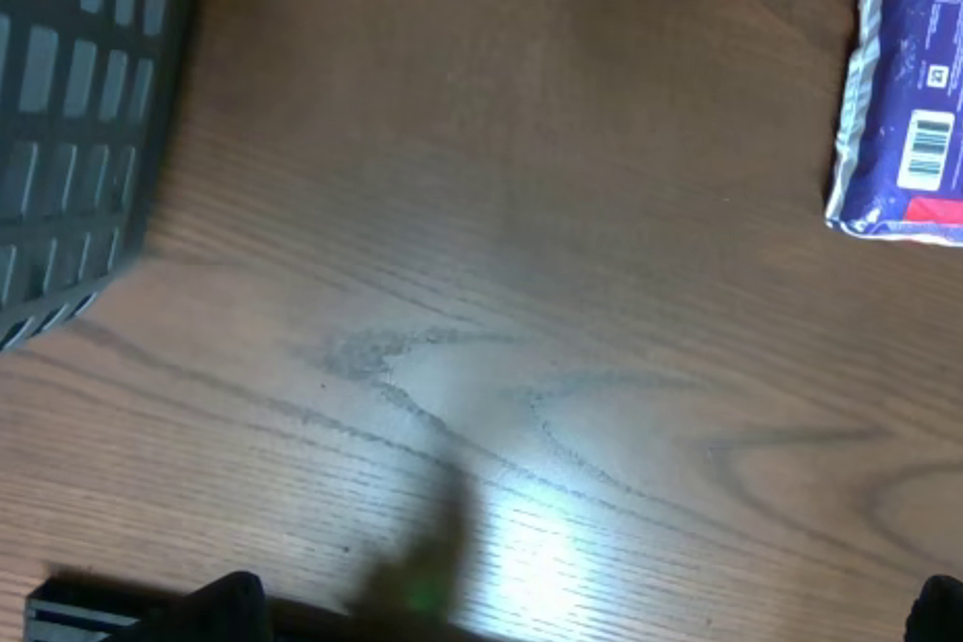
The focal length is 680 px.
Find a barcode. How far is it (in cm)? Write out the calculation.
Position in the image: (932, 123)
Edges: (918, 189), (933, 111)
Apparent span = √((933 - 918)² + (189 - 111)²) = 79 px
Real span ≈ 3.3 cm
Depth = focal length × real span / apparent span = 680 × 3.3 / 79 = 28.4 cm
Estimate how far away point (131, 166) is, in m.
0.294
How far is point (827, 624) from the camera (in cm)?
42.1
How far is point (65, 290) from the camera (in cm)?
27.0
